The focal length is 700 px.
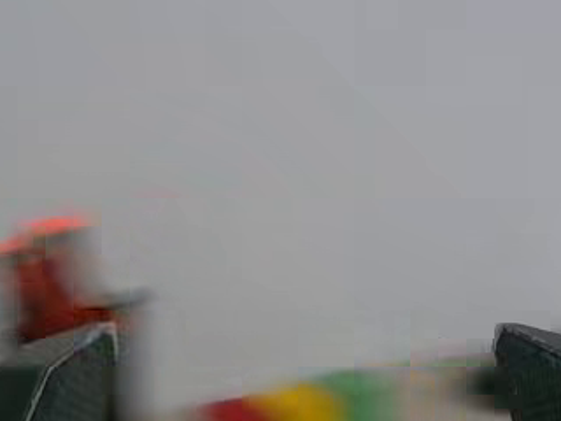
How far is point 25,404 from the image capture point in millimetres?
68

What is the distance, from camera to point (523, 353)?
9.6 centimetres

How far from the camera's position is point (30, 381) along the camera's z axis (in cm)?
7.2

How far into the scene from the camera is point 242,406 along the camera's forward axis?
45.9cm
